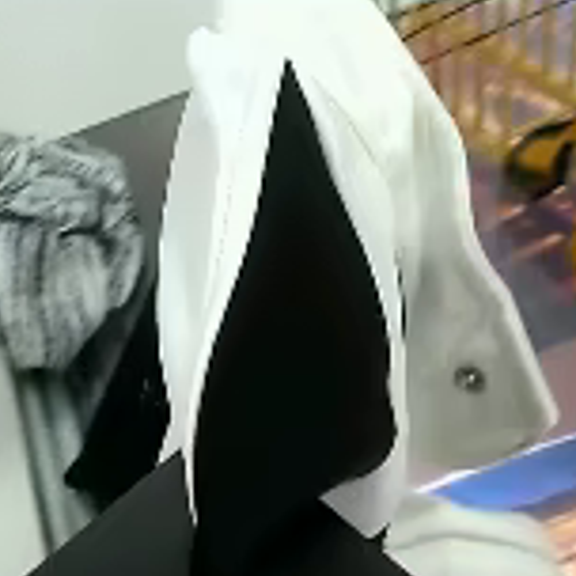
1. distance the spot at pixel [558, 161] and the spot at pixel [5, 316]
1. 52 cm
2. 108 cm
1. 52 cm
2. What's the depth to the spot at pixel [5, 115]?
1. 191 cm
2. 105 cm
2. 105 cm
3. If I drew a straight line from the spot at pixel [126, 312] to the spot at pixel [570, 206], how long would it be?
1. 77 cm
2. 40 cm
2. 40 cm
4. How far is the spot at pixel [5, 115] from the spot at pixel [100, 43]?
1. 21 cm
2. 14 cm
3. 10 cm
4. 30 cm
2. 14 cm
5. Work out how far the spot at pixel [570, 248] is from the camera's viewpoint.
1. 129 cm
2. 223 cm
3. 75 cm
4. 43 cm
3. 75 cm
6. Tell me which of the spot at pixel [100, 43] and the spot at pixel [570, 206] sits nearer to the lens.
1. the spot at pixel [100, 43]
2. the spot at pixel [570, 206]
2. the spot at pixel [570, 206]
7. Need depth of the spot at pixel [558, 161] from the camera.
1. 150 cm
2. 82 cm
2. 82 cm
8. Compute the depth of the spot at pixel [126, 312] in camera coordinates.
1. 312 cm
2. 158 cm
3. 40 cm
4. 80 cm
4. 80 cm
